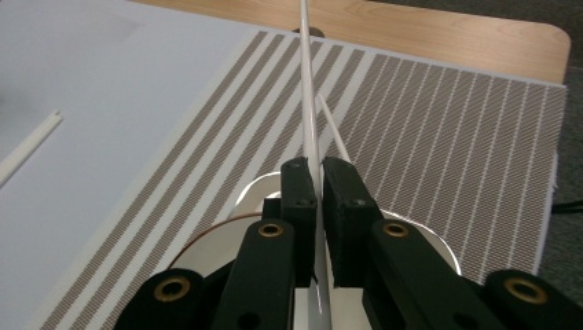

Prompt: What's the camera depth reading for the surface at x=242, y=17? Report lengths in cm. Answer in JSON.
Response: {"result_cm": 39.3}

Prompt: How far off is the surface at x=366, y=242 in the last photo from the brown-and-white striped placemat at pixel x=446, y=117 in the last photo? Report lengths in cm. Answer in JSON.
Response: {"result_cm": 20.3}

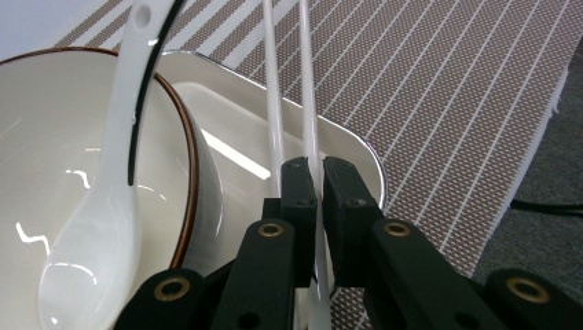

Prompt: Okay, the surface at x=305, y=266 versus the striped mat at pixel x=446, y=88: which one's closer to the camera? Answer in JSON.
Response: {"result": "surface at x=305, y=266"}

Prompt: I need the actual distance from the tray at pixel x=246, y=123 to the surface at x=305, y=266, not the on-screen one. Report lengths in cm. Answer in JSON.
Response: {"result_cm": 9.7}

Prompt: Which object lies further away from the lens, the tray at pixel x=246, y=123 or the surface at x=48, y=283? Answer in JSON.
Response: {"result": "tray at pixel x=246, y=123"}

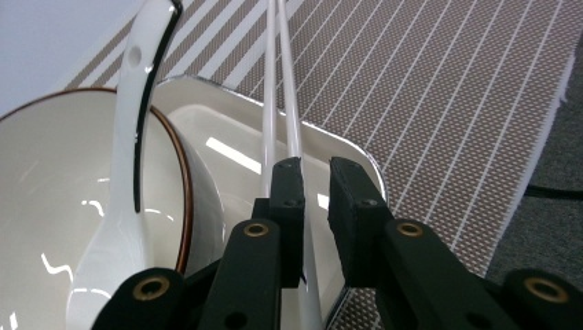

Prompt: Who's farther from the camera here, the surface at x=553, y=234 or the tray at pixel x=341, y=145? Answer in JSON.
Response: {"result": "surface at x=553, y=234"}

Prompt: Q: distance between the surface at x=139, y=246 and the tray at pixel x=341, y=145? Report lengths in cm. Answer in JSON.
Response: {"result_cm": 8.4}

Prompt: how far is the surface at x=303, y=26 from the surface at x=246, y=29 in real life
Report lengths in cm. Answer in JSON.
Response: {"result_cm": 4.1}

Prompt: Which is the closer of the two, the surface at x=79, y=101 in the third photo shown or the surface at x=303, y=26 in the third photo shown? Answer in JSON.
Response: {"result": "surface at x=79, y=101 in the third photo shown"}

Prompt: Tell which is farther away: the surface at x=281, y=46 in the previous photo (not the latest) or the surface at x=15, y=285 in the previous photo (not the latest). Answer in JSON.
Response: {"result": "surface at x=281, y=46 in the previous photo (not the latest)"}

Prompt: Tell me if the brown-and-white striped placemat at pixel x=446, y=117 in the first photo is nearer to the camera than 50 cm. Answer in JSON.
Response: {"result": true}

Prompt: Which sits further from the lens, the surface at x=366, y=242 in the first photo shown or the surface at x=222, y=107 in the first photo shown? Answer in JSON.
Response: {"result": "surface at x=222, y=107 in the first photo shown"}

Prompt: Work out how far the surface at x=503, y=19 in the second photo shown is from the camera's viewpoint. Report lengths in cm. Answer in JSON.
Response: {"result_cm": 16.6}

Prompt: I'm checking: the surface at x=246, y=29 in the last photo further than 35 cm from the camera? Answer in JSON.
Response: {"result": false}

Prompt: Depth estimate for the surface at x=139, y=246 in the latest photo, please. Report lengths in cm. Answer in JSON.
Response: {"result_cm": 10.7}

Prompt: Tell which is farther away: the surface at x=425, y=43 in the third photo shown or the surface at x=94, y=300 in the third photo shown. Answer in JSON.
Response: {"result": "surface at x=425, y=43 in the third photo shown"}

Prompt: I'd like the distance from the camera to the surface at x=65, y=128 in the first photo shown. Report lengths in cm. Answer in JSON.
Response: {"result_cm": 32.5}

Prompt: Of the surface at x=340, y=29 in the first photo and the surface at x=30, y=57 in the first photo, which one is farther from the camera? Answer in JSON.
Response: {"result": "surface at x=30, y=57 in the first photo"}

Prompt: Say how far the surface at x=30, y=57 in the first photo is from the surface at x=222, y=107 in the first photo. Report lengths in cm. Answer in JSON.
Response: {"result_cm": 32.7}

